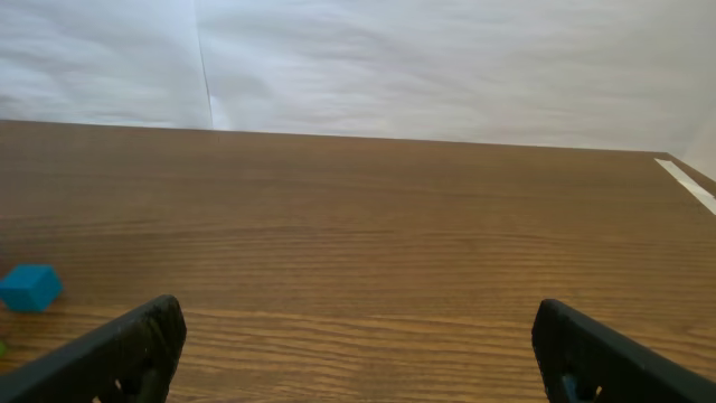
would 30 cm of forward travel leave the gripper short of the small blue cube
Nope
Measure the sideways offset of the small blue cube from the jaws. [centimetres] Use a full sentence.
Relative to the jaws, the side-to-side position of the small blue cube is 26.2 cm to the left.
